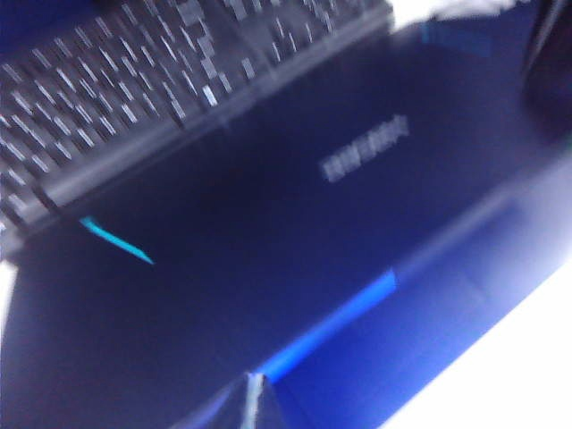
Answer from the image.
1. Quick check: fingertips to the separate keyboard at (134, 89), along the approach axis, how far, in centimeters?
Something like 27.8 centimeters.
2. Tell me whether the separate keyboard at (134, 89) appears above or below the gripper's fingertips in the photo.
In the photo, the separate keyboard at (134, 89) is above the gripper's fingertips.
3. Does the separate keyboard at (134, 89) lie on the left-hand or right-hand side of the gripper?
Hmm, left.
